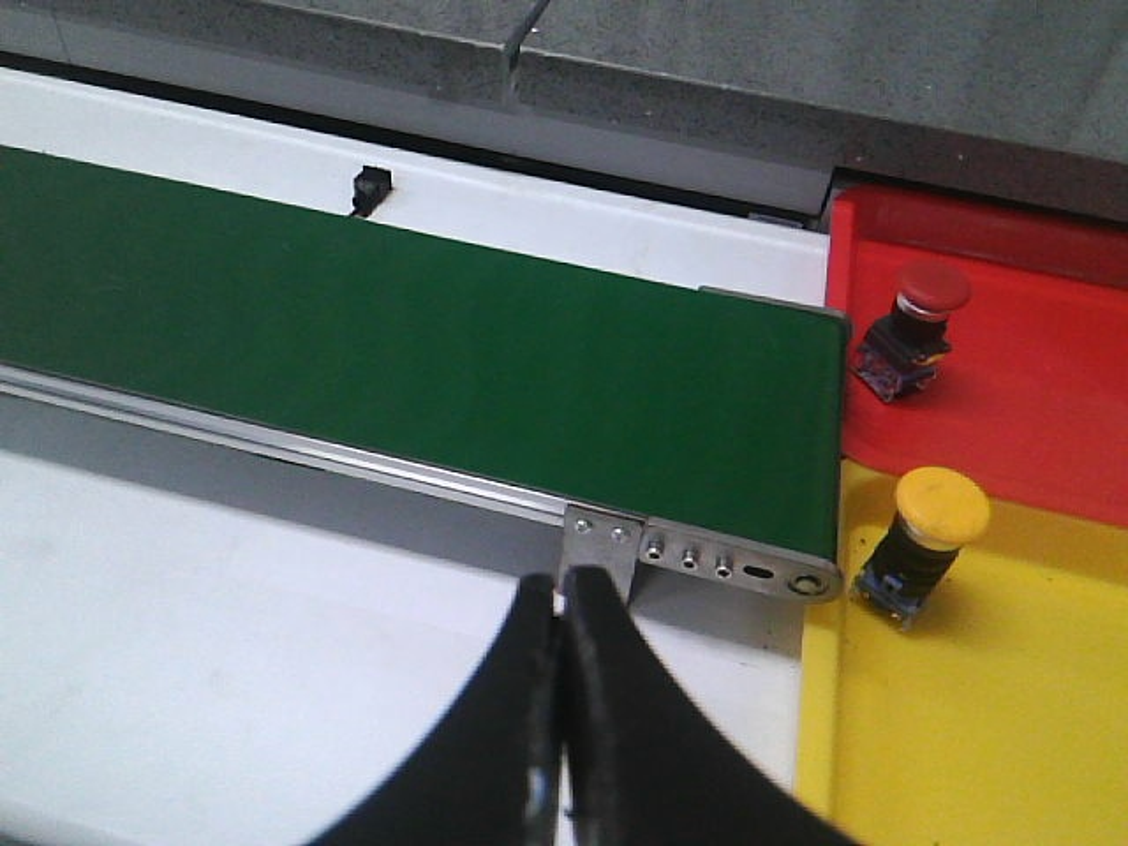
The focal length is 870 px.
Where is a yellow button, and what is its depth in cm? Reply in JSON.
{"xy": [945, 510], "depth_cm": 35.3}
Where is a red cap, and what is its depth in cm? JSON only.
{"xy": [935, 286], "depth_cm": 44.8}
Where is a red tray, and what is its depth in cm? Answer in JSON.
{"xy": [1024, 413], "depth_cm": 49.4}
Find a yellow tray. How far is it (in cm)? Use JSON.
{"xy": [970, 730], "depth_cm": 36.8}
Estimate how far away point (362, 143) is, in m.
0.650
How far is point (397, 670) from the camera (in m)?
0.377
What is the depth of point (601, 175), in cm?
62.7
